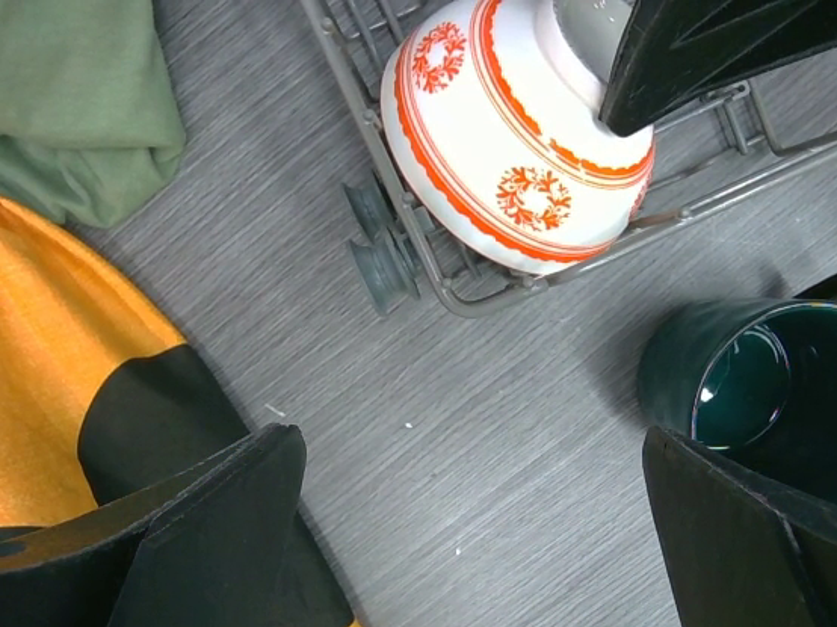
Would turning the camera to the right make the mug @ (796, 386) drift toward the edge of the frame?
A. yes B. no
B
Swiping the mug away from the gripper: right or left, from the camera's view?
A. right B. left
A
